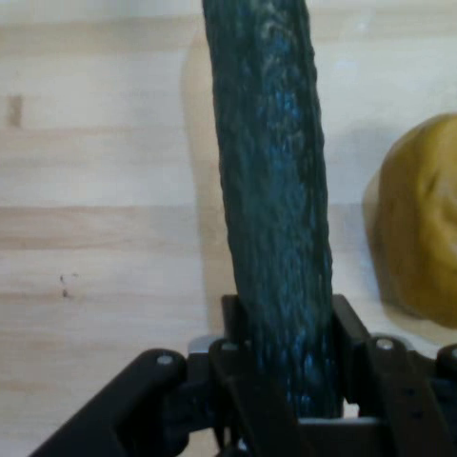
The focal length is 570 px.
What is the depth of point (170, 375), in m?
0.126
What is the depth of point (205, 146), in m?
0.305
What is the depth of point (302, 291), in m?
0.153
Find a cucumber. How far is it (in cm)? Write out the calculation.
Pixel: (269, 135)
Opposite edges: (225, 213), (327, 202)
Apparent size = √((327 - 225)² + (213 - 202)²) = 103 px
Actual size ≈ 2.8 cm
Depth = focal length · actual size / apparent size = 570 · 2.8 / 103 = 15.5 cm
